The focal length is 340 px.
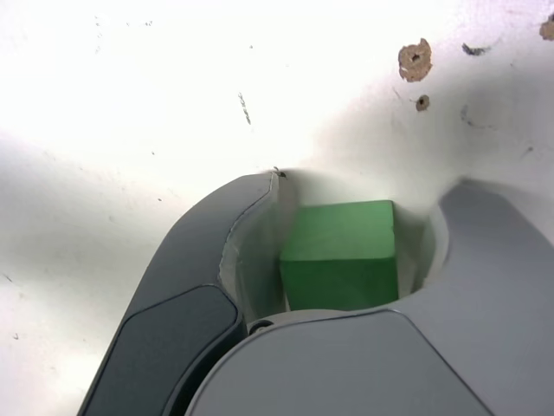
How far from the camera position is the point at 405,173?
0.131 meters

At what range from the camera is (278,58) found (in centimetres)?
12.3

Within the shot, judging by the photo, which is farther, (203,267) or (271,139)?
(271,139)

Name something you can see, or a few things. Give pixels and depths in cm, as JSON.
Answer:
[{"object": "green cube", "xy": [338, 256], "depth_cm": 11.4}]

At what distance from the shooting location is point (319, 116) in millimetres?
129

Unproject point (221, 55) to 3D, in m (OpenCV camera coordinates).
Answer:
(-0.020, -0.058, 0.129)

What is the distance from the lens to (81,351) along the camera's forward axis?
0.266 m

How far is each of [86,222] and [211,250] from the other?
143mm

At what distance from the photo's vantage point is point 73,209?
19.0 centimetres

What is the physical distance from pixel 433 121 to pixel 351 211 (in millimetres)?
44

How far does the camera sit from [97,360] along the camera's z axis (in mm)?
267

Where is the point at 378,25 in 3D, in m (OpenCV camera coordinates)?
(0.034, -0.060, 0.110)

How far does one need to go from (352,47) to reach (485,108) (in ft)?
0.162

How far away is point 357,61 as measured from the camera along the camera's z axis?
0.117 m

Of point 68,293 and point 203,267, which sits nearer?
point 203,267

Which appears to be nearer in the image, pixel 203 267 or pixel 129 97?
pixel 203 267

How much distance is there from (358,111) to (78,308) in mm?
231

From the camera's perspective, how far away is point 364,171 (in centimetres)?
13.5
